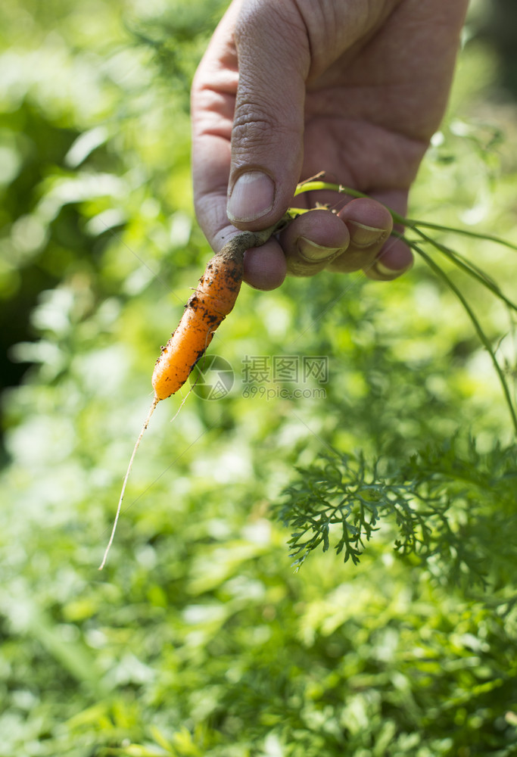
* **the small carrot at pixel (x=198, y=328) camera range:** 20.4 cm
* **the small carrot at pixel (x=198, y=328) / pixel (x=299, y=45) distance:** 9.2 cm
* **proximity winner pixel (x=269, y=91) vs pixel (x=132, y=643):** pixel (x=269, y=91)
* **depth to pixel (x=202, y=110):** 25.1 cm
* **sensor-to-pixel (x=299, y=45) distance:** 21.7 cm
* **direct distance pixel (x=132, y=643)–pixel (x=202, y=110):** 20.2 cm
